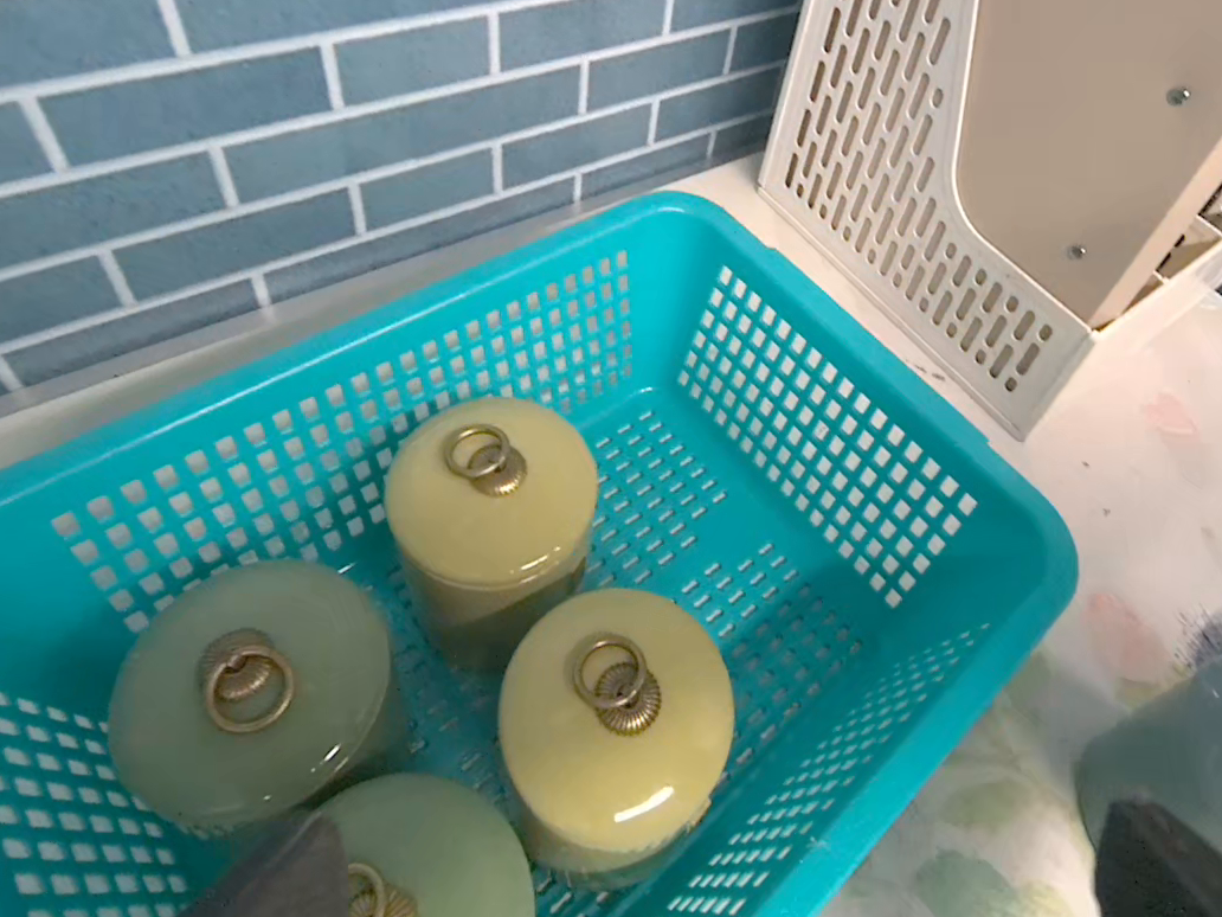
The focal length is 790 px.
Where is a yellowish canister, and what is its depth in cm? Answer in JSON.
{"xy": [489, 493], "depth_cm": 30.2}
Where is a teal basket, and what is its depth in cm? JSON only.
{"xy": [812, 504], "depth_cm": 41.5}
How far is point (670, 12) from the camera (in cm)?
52.1
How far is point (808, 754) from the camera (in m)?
0.344
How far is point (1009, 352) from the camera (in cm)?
48.3
